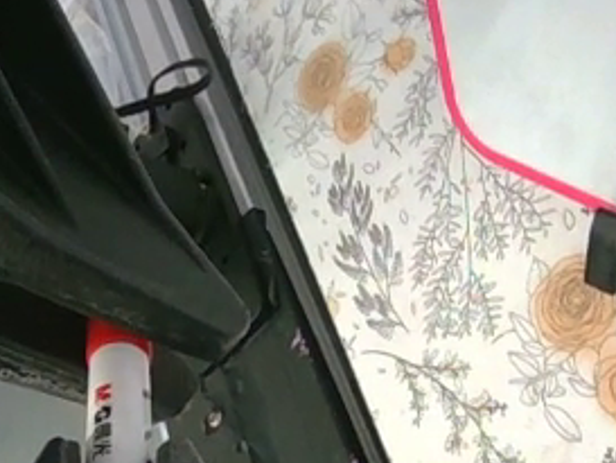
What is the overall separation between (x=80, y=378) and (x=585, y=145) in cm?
26.6

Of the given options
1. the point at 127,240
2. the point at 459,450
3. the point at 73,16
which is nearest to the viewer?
the point at 127,240

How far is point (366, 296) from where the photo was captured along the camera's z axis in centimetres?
50.2

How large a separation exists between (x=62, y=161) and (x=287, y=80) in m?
0.431

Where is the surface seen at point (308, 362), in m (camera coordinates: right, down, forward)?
(-0.002, 0.069, 0.518)

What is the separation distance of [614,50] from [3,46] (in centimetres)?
23.4

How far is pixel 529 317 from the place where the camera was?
432 mm

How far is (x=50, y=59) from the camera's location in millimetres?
174

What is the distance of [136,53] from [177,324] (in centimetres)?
60.1

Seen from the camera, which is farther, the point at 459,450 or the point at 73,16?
the point at 73,16

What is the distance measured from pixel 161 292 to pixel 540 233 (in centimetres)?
30.4

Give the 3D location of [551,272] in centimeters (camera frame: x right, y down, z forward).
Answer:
(9.8, 1.8, 43.0)

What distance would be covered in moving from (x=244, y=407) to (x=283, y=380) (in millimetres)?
32

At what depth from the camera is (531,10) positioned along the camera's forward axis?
14.66 inches

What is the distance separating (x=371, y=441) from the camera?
47.8 cm

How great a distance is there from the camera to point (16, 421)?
2.431 ft

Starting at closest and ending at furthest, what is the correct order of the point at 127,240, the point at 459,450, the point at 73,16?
the point at 127,240
the point at 459,450
the point at 73,16

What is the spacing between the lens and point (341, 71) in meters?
0.560

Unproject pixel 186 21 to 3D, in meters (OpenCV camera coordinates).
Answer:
(-0.089, -0.147, 0.702)

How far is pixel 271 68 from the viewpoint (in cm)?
60.7

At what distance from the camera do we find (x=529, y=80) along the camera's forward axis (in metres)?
0.391
